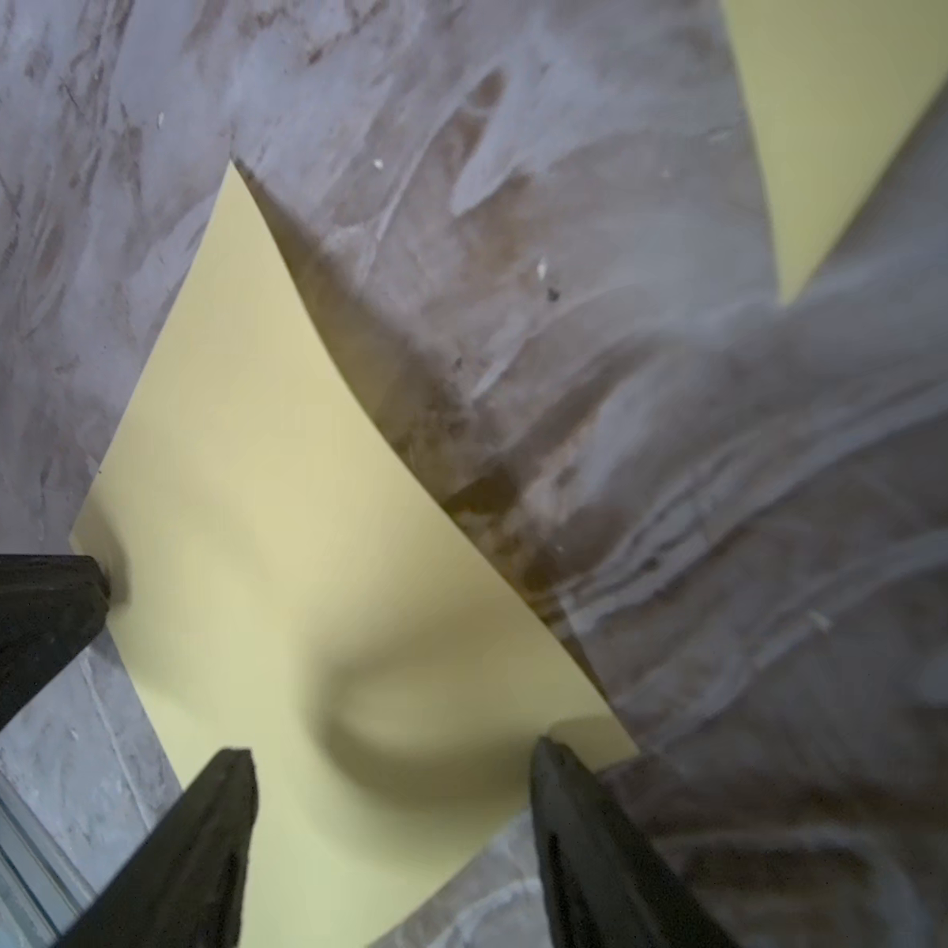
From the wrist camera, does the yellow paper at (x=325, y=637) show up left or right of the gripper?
left
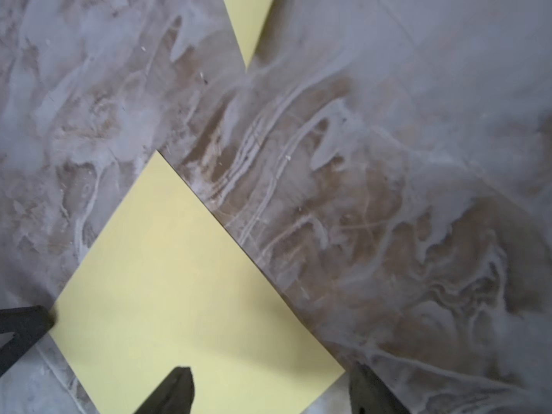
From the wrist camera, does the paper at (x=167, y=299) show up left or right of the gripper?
left
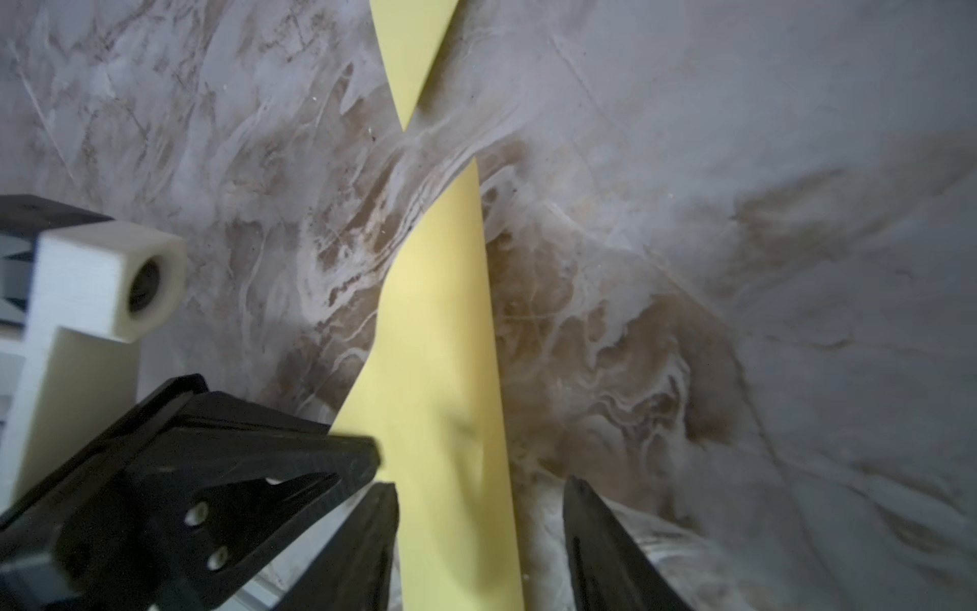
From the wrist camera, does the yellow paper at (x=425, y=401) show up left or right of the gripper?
left
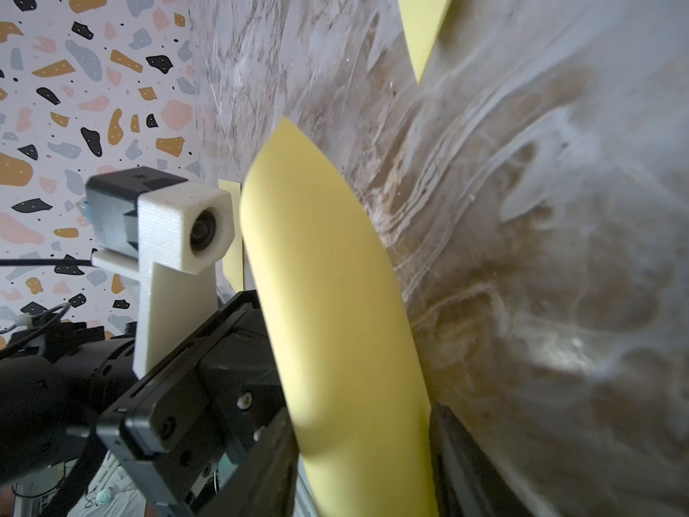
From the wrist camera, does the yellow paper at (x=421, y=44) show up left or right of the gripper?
right
